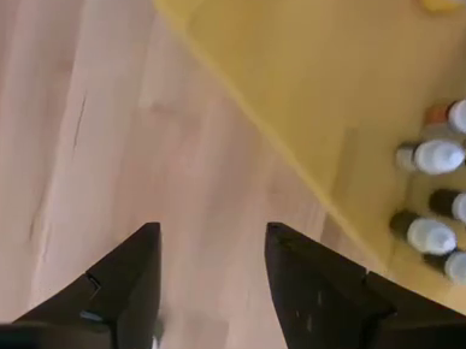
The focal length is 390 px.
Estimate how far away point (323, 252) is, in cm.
8.7
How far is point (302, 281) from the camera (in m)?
0.086
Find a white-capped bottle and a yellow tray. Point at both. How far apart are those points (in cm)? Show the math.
White-capped bottle: pixel (432, 157), depth ≈ 19.9 cm
Yellow tray: pixel (334, 59), depth ≈ 23.9 cm
Gap across the image ≈ 7.1 cm
Depth gap = 23.9 − 19.9 = 4.0 cm
Total distance = √(gap across the image² + depth gap²) = √(7.1² + 4.0²) = 8.1 cm
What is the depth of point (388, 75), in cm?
23.6
